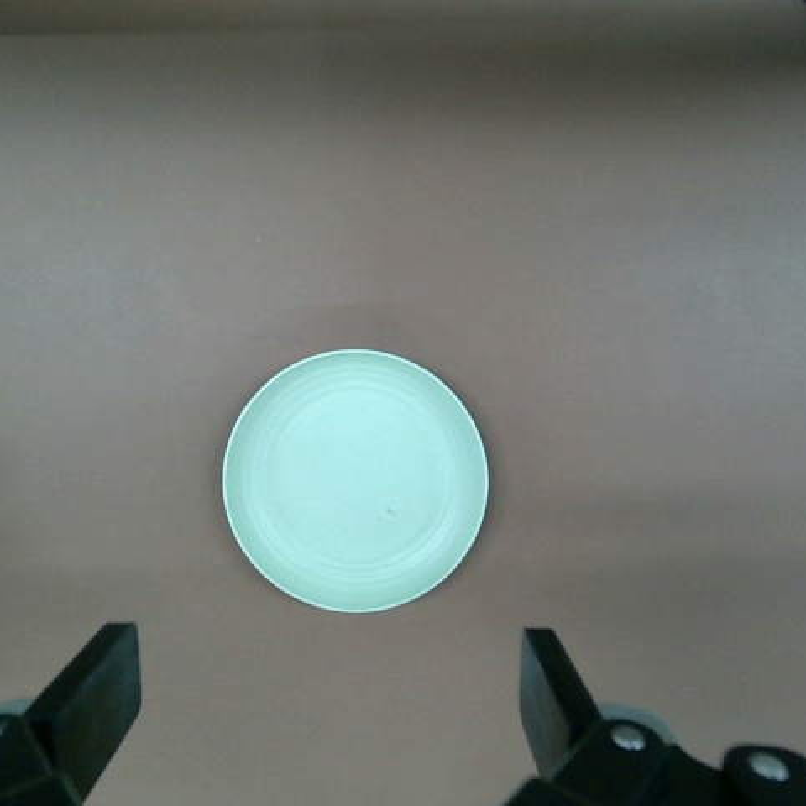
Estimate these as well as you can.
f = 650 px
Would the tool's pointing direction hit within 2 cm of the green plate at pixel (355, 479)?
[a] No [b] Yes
a

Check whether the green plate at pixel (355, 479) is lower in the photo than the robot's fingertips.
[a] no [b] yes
a

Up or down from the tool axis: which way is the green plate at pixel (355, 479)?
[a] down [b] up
a

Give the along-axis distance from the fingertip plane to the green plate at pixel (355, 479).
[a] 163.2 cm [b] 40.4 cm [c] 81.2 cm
b

